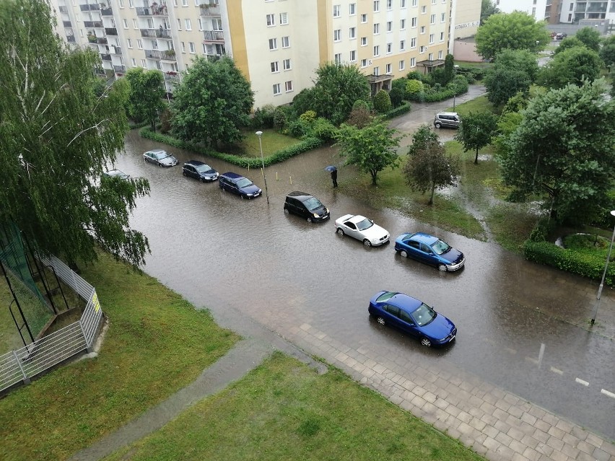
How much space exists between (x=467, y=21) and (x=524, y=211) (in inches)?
2422

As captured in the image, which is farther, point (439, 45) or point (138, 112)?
point (439, 45)

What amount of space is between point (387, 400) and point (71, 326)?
11386 mm

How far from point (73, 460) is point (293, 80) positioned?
42.8 m

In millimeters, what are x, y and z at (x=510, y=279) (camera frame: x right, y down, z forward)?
(9450, 2283, 21828)

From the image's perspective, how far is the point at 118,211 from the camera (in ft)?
63.1

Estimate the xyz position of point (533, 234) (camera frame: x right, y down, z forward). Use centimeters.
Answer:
(1141, 18, 2375)

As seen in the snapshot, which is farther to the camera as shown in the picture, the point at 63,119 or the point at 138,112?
the point at 138,112

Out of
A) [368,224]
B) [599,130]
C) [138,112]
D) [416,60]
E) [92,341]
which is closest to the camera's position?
[92,341]

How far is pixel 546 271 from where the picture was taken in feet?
72.9

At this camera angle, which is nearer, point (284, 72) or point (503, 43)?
point (284, 72)

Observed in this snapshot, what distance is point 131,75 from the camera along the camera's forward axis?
46.6 m

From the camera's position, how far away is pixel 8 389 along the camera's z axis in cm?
1495

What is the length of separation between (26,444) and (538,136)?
23794 millimetres

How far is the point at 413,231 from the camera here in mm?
26750

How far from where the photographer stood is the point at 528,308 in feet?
65.1

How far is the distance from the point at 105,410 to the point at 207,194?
20673 millimetres

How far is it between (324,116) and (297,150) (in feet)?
20.8

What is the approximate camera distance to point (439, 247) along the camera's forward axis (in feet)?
75.9

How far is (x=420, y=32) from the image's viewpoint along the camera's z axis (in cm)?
5778

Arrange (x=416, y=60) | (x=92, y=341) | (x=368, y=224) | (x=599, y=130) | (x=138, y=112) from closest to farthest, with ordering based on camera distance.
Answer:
1. (x=92, y=341)
2. (x=599, y=130)
3. (x=368, y=224)
4. (x=138, y=112)
5. (x=416, y=60)

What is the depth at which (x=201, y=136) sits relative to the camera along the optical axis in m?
39.7

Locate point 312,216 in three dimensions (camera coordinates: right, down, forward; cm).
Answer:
(33, -83, 2828)
